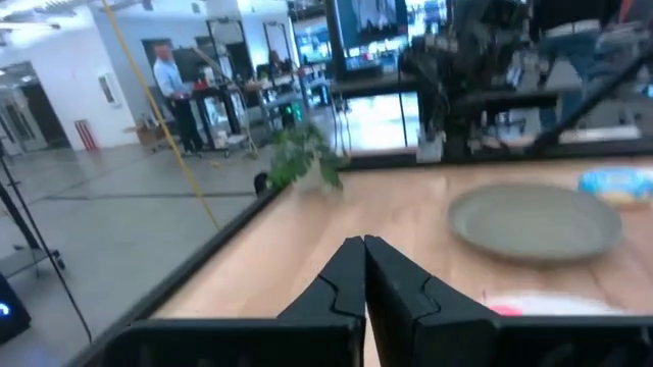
Question: Let me know the depth of the spot at pixel (428,158). [feet] Return JSON.
Answer: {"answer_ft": 2.5}

Question: Camera distance of the spot at pixel (138,202) (feet)? Return JSON.
Answer: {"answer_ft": 11.5}

Question: Camera-wise, the spot at pixel (261,68) or the spot at pixel (503,284), which is closer? Return JSON.
Answer: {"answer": "spot at pixel (503,284)"}

Question: How far is the spot at pixel (198,47) from me, looking through this camera (feet)? Return JSON.
Answer: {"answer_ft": 14.9}

Question: Please give distance of the spot at pixel (282,19) from the spot at pixel (138,202). [feet] Return JSON.
Answer: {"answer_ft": 9.8}

Question: I want to know how far the spot at pixel (503,284) is from the spot at pixel (261,68). [feet] Return JSON.
Answer: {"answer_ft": 15.6}

